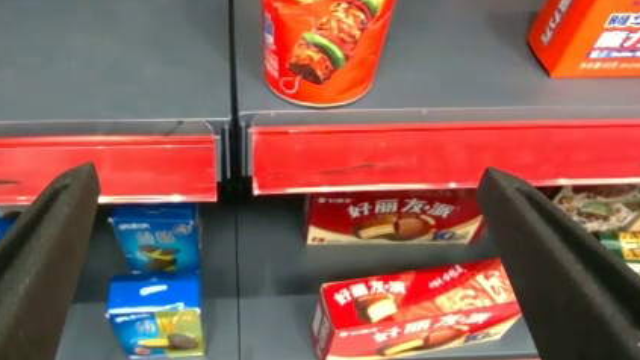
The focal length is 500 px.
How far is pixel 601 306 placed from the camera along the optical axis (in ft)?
0.282

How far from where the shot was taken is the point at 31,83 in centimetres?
27.5

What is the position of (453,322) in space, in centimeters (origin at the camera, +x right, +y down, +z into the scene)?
(13.5, 14.8, 52.2)

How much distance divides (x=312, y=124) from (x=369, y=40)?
54 mm

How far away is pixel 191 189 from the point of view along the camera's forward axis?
27.5 centimetres

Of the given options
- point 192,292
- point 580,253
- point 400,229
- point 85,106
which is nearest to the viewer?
point 580,253

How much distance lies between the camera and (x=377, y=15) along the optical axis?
257 millimetres

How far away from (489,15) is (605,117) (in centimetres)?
10.2

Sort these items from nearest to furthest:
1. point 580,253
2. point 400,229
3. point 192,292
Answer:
1. point 580,253
2. point 192,292
3. point 400,229

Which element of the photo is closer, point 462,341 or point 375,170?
point 375,170

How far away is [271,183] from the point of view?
28.2 centimetres

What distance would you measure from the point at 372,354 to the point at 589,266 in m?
0.472

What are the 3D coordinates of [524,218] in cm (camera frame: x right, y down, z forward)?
(4.3, 0.8, 11.0)

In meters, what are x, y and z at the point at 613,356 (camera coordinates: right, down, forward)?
(0.045, 0.027, 0.081)

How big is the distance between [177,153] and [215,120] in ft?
0.092

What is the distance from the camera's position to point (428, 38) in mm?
331

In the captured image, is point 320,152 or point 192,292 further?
point 192,292

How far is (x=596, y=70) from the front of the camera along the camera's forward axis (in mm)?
312

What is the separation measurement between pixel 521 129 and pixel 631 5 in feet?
0.263

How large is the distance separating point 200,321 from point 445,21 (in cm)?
34.5

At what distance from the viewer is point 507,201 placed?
0.385ft

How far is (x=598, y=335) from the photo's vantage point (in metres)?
0.085

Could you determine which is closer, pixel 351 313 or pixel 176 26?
pixel 176 26
